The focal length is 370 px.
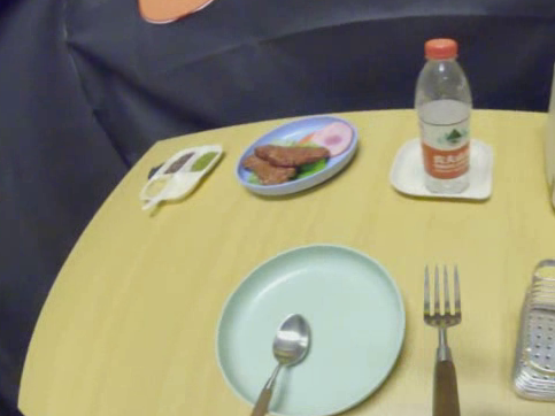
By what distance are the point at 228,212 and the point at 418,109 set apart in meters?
0.333

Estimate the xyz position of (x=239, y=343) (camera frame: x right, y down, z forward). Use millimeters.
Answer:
(-51, 158, 378)

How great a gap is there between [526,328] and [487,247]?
159 millimetres

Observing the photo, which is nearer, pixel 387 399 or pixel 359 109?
pixel 387 399

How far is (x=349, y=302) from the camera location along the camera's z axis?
36.1 centimetres

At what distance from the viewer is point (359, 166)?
55.2cm

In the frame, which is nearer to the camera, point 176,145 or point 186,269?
point 186,269

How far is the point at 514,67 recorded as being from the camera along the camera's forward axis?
1.877ft

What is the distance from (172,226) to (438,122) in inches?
17.88

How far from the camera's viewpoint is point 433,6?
0.568m

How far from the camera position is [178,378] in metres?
0.391

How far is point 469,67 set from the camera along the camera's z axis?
0.618m

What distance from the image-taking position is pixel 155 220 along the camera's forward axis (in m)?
0.664

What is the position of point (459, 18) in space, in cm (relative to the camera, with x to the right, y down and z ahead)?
(27.7, -43.3, 56.3)

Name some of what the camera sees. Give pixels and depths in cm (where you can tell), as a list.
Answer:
- counter (167,312): 47.9 cm
- fork (444,357)
- light green plate (339,294): 37.4 cm

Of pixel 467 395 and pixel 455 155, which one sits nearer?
pixel 467 395

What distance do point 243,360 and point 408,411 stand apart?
0.593 feet

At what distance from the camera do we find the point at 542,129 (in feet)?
1.574
